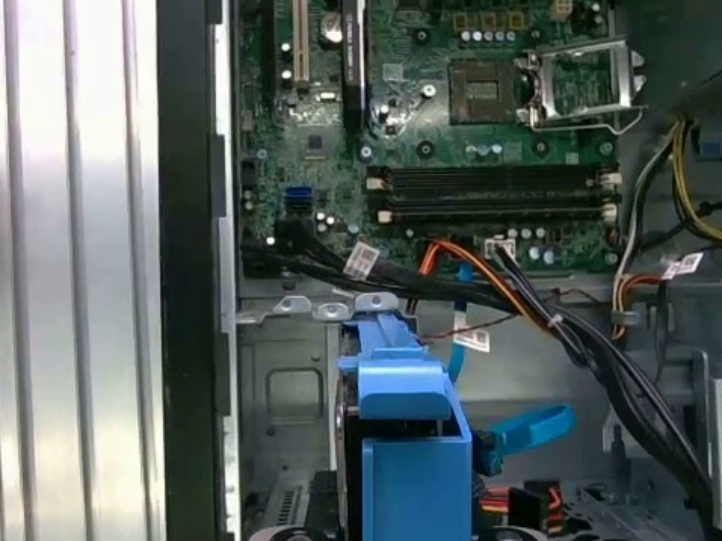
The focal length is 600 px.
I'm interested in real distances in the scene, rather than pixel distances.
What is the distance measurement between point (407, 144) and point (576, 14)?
141 millimetres

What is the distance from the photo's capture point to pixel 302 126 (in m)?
0.385

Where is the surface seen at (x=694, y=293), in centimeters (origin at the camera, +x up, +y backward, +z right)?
(-1.2, -31.3, 17.4)

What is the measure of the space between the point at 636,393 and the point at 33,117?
40.9 cm

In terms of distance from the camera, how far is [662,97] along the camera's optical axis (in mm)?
348

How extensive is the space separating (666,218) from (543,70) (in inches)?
5.08

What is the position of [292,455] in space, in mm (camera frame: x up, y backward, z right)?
(-121, -392, -45)

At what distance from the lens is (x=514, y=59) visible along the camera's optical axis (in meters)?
0.390

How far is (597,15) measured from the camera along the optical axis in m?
0.384

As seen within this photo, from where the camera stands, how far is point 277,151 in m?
0.384

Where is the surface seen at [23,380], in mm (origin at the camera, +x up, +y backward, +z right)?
(-73, -393, -224)

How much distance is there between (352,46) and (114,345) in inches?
9.66

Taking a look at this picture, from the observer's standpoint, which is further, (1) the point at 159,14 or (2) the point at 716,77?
(2) the point at 716,77

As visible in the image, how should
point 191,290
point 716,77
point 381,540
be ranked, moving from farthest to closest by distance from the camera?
1. point 716,77
2. point 191,290
3. point 381,540

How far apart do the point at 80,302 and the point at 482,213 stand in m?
0.270

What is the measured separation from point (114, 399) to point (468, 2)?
35.0 centimetres

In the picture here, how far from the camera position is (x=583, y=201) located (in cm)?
38.2

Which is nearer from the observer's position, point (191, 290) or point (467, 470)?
point (467, 470)

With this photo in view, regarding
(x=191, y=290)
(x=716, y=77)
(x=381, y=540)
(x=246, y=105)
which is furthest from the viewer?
(x=246, y=105)

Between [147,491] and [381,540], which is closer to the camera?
[381,540]

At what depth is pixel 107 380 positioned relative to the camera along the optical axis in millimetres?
395

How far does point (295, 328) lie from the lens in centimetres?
39.5

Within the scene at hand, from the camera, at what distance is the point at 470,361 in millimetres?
402
